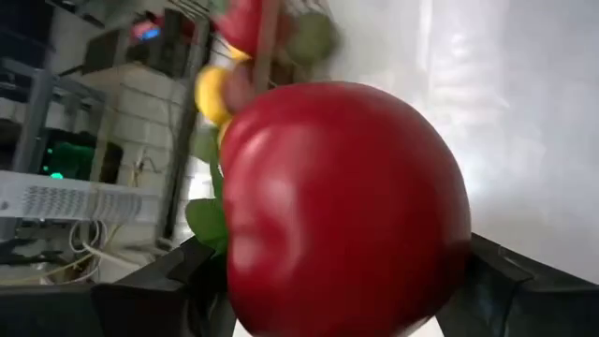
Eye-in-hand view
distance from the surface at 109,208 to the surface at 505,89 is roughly 171 cm
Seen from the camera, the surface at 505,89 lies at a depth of 22 cm.
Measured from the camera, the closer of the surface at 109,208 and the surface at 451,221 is the surface at 451,221.
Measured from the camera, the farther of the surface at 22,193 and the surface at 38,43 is the surface at 38,43.
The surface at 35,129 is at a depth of 251 cm.
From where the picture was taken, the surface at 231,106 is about 32 cm away.
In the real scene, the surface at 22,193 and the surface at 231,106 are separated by 142 cm, point to point.
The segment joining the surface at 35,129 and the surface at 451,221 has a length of 335 cm.
